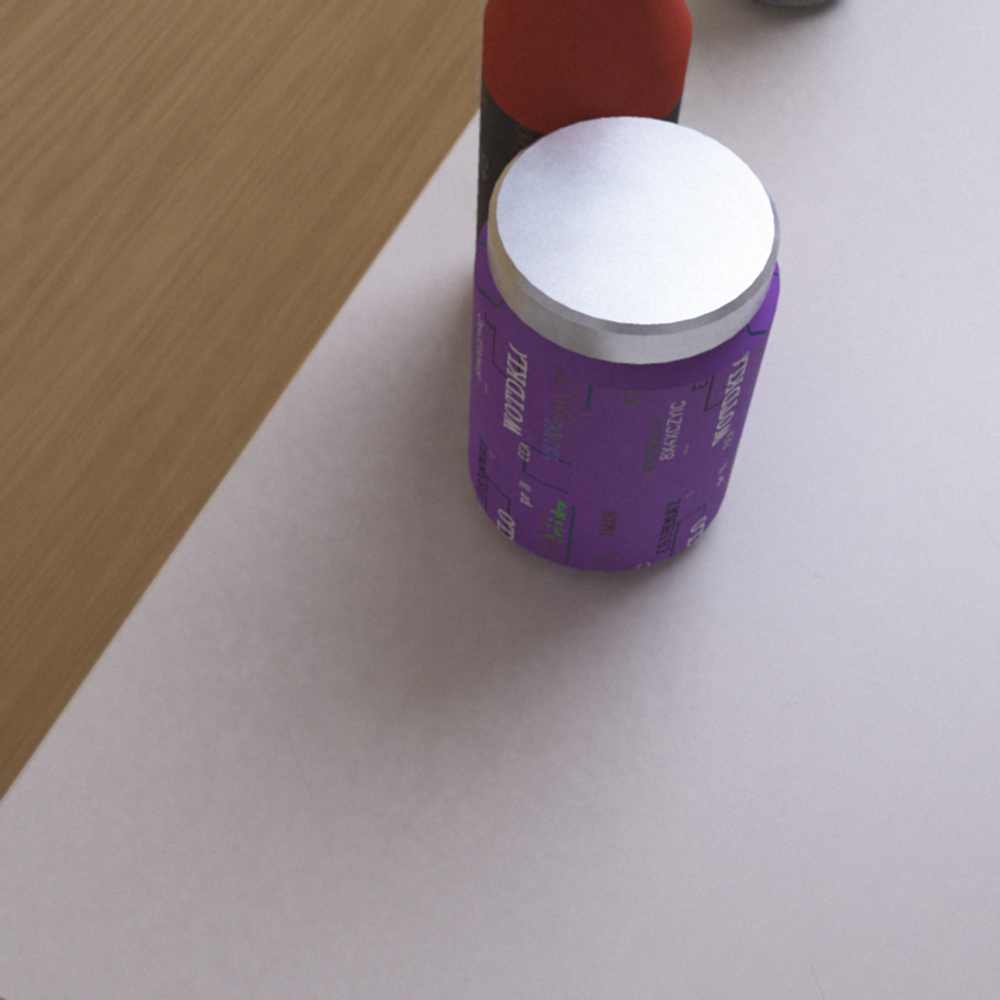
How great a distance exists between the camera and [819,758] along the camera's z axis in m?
0.457

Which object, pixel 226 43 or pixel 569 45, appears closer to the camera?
pixel 569 45

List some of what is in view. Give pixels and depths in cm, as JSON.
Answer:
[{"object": "jar", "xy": [617, 339], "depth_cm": 39.5}]

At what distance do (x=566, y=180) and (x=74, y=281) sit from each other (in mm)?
600

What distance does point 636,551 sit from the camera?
473 millimetres

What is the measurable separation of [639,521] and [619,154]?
102 millimetres

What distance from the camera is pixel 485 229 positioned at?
432 millimetres

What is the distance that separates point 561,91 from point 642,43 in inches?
0.96

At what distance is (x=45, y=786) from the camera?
1.457ft

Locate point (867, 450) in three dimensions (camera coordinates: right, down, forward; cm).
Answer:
(11.6, -1.6, 51.5)

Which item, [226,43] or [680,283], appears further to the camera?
[226,43]

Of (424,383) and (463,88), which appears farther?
(463,88)

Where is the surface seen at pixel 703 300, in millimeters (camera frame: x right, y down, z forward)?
(49, -49, 397)

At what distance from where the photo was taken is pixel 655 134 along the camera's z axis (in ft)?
1.401

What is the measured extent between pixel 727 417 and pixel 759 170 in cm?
17.5

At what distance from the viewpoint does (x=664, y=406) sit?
1.355 feet

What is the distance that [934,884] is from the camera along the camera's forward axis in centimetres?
43.8

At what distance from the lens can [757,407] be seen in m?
0.522
